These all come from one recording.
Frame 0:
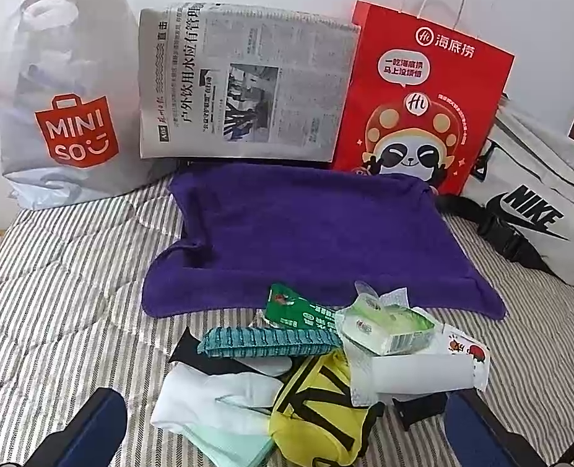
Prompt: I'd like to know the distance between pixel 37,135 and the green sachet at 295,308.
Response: approx. 13.9 inches

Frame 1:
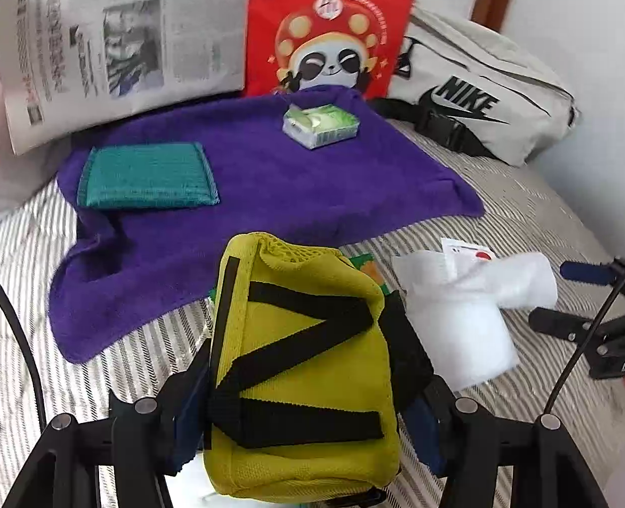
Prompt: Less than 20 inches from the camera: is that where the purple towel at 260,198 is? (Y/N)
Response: Y

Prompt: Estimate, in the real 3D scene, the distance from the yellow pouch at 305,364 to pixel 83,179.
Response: approx. 9.2 inches

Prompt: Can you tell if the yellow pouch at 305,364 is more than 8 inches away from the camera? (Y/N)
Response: N

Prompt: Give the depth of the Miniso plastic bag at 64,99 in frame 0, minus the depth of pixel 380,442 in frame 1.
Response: 9.7 inches

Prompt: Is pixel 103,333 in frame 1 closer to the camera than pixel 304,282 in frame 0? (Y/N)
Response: Y

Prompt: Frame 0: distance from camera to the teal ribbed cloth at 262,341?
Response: approx. 10.5 inches

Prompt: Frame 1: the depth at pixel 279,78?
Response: approx. 13.2 inches

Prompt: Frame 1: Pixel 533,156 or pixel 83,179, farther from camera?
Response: pixel 533,156

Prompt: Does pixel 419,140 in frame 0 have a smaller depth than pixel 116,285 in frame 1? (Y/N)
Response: N

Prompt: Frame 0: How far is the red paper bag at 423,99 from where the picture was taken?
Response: approx. 19.1 inches

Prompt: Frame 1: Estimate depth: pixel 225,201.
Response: approx. 10.0 inches

